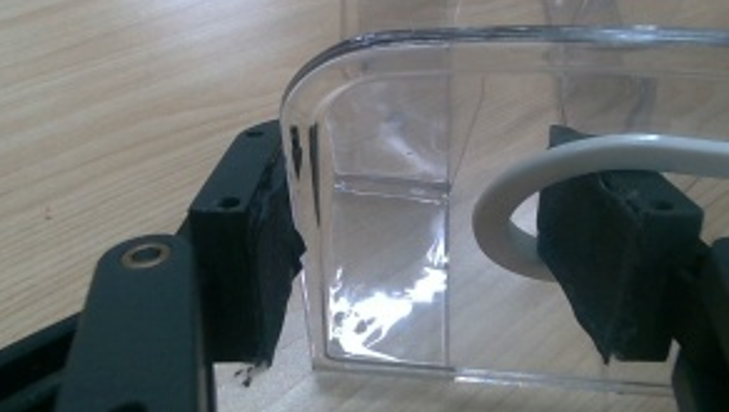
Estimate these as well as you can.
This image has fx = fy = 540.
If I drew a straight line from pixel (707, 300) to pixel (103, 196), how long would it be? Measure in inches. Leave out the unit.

8.4

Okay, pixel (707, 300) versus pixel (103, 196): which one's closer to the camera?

pixel (707, 300)

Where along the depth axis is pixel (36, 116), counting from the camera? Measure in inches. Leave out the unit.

9.5

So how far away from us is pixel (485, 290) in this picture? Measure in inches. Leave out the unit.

8.0

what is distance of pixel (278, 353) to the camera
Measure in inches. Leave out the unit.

7.5

